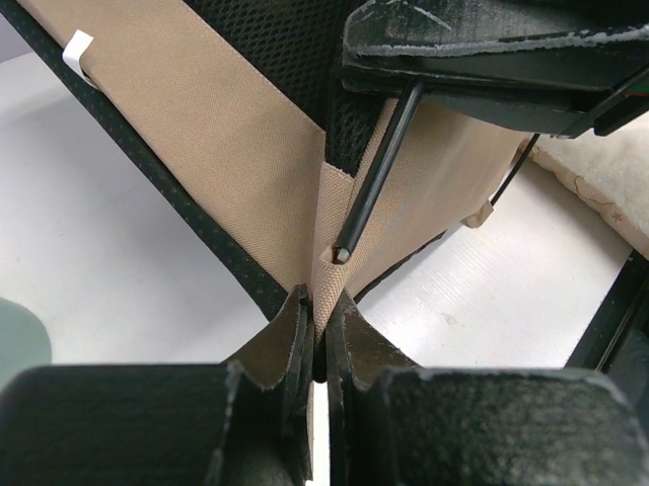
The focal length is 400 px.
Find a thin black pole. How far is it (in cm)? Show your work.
Position in the image: (373, 172)
Edges: (336, 264), (417, 82)
Apparent size = √((417 − 336)² + (264 − 82)²) = 199 px
Actual size ≈ 6.2 cm
Distance from the camera = focal length × actual size / apparent size = 400 × 6.2 / 199 = 12.5 cm
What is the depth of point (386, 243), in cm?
16.3
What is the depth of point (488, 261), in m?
0.447
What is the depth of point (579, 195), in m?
0.488
